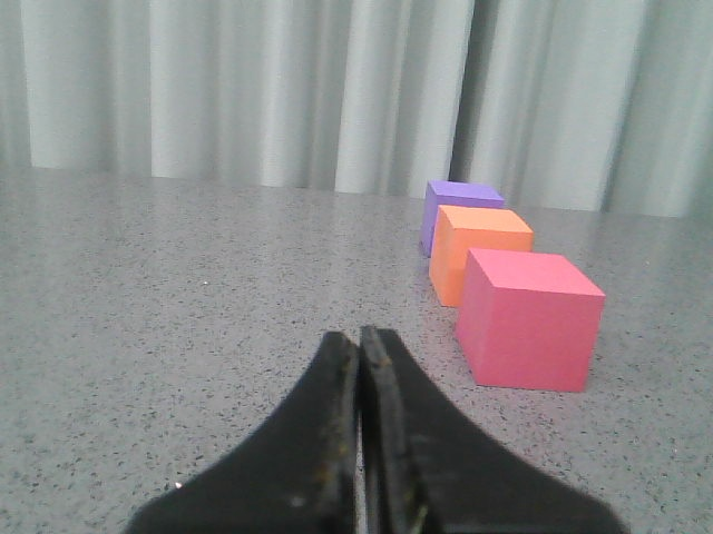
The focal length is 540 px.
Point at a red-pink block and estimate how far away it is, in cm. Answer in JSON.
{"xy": [530, 308], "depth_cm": 29.1}
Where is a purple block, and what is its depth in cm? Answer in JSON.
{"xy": [451, 194], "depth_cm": 49.0}
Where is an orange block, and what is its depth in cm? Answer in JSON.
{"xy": [464, 228], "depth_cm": 38.3}
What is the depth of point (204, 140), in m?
0.718
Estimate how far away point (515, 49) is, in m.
0.671
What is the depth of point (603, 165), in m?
0.716
